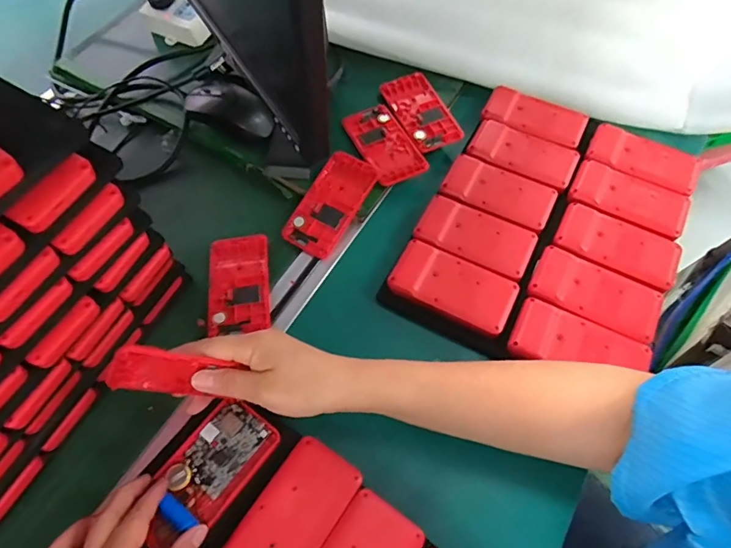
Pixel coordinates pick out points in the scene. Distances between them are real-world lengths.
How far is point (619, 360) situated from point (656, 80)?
385 millimetres

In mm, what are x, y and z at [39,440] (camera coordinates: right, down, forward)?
(-278, 141, 406)

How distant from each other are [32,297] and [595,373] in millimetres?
420

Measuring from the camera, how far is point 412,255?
1.592 ft

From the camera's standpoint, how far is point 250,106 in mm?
548

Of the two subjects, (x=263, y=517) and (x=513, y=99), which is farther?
(x=513, y=99)

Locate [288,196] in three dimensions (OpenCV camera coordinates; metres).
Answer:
(-0.088, -0.088, 0.544)

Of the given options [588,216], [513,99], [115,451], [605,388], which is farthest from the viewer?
[513,99]

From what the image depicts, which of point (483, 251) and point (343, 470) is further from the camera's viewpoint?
point (483, 251)

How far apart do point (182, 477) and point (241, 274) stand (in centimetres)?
19.9

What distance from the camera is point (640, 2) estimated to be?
594mm

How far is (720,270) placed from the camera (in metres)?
0.787

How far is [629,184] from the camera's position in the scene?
0.531 m

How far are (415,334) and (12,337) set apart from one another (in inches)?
13.15

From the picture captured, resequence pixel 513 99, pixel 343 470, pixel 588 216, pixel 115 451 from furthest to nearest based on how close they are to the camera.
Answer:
1. pixel 513 99
2. pixel 588 216
3. pixel 115 451
4. pixel 343 470

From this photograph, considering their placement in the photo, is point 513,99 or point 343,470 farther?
point 513,99

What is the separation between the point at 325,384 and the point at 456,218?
0.240 metres

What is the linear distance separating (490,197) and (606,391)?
246 mm

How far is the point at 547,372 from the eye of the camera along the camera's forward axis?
1.186 feet

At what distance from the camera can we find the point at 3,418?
1.187ft

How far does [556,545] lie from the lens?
390 millimetres

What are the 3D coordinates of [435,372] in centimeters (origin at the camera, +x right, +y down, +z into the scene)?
(5.4, 7.6, 36.6)

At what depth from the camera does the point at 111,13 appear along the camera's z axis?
66.1 centimetres
